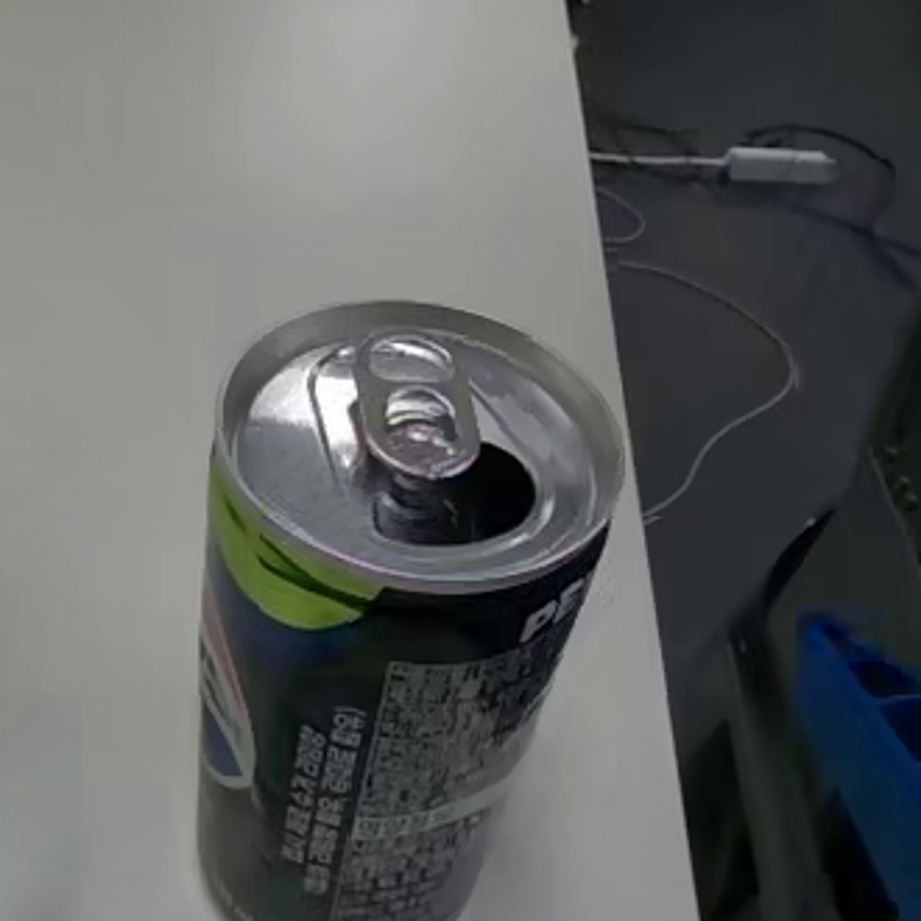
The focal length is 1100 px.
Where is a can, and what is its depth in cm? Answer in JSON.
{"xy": [400, 551], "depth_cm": 12.4}
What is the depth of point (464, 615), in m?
0.124
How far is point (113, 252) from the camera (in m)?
0.337
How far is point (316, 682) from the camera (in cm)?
13.3
